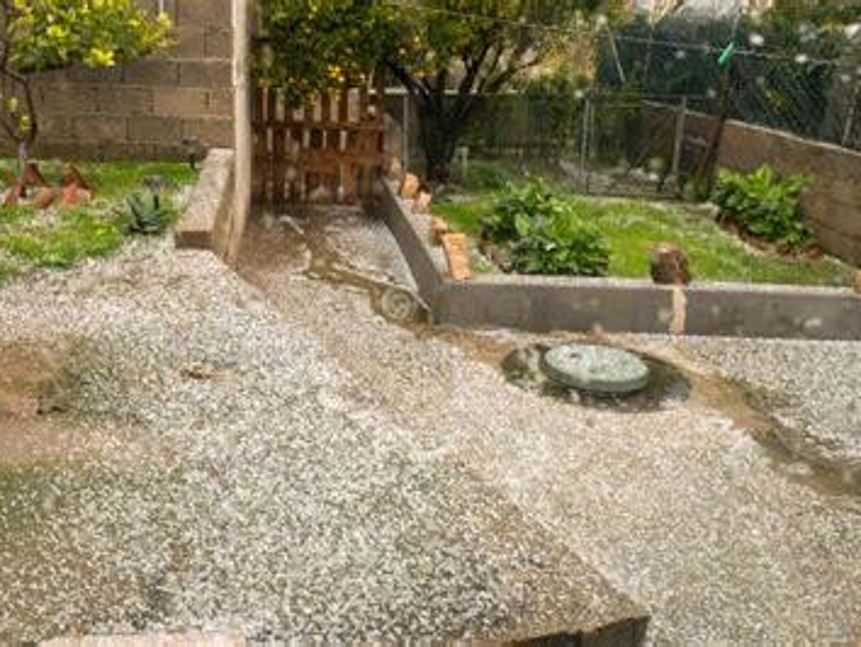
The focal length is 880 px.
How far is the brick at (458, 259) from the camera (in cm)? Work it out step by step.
Opposite edges: (451, 232), (464, 280)
True size ≈ 41.1 cm
Size in pixels = sqrt((464 - 451)^2 + (280 - 232)^2) = 50 px
Distance from the camera = focal length * true size / size in pixels = 880 * 41.1 / 50 = 723.4 cm
